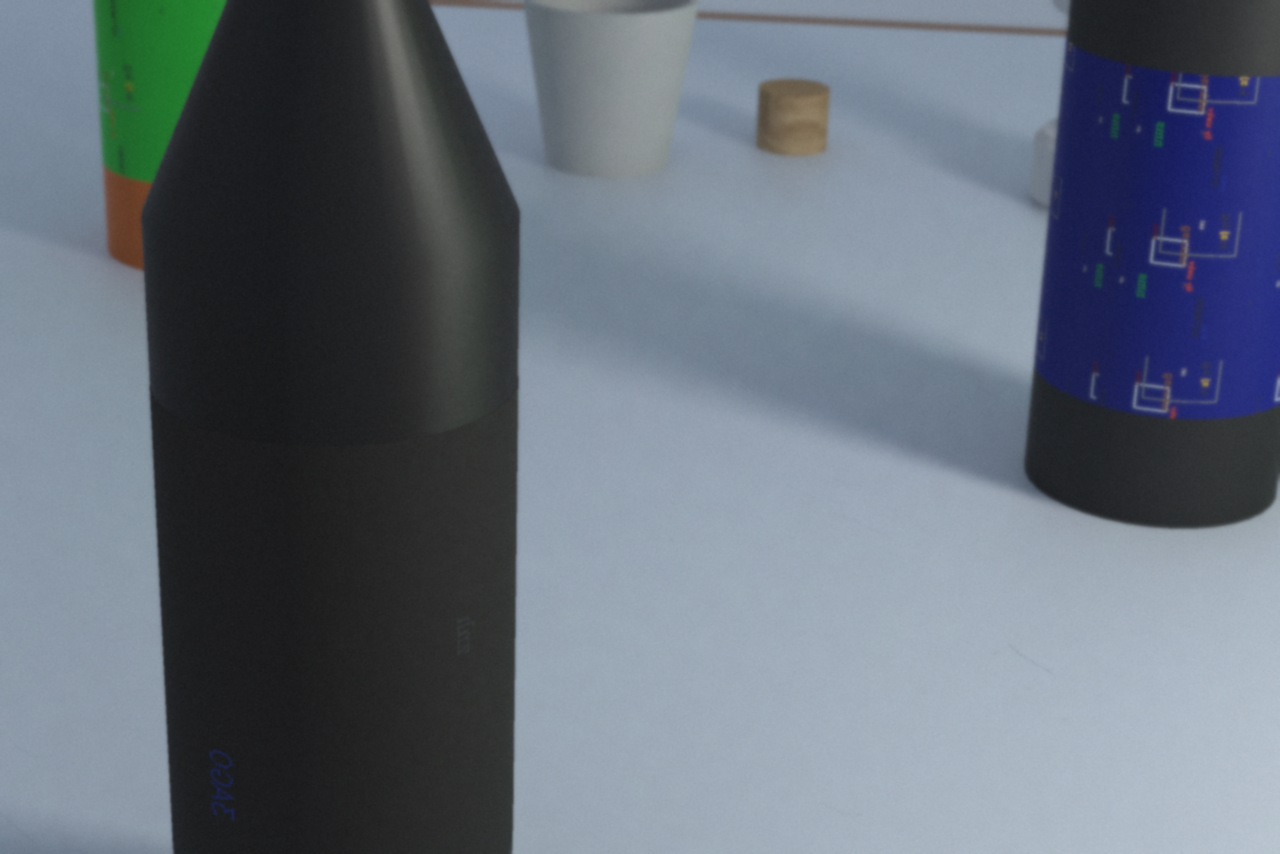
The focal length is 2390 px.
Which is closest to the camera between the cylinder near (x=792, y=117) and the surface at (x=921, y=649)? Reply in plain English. Of the two, the cylinder near (x=792, y=117) and the surface at (x=921, y=649), the one nearest the camera is the surface at (x=921, y=649).
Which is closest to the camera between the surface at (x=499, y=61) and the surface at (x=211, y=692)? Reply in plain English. Of the two, the surface at (x=499, y=61) and the surface at (x=211, y=692), the one nearest the camera is the surface at (x=211, y=692).
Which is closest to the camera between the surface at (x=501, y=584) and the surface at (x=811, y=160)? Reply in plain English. Of the two, the surface at (x=501, y=584) and the surface at (x=811, y=160), the one nearest the camera is the surface at (x=501, y=584).
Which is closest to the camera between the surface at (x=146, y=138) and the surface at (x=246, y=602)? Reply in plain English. Of the two, the surface at (x=146, y=138) and the surface at (x=246, y=602), the one nearest the camera is the surface at (x=246, y=602).
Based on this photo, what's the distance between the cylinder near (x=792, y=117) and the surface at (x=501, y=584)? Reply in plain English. The actual distance between the cylinder near (x=792, y=117) and the surface at (x=501, y=584) is close to 0.739 m.
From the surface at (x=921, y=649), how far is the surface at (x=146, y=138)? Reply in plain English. The surface at (x=921, y=649) and the surface at (x=146, y=138) sit about 0.442 m from each other.
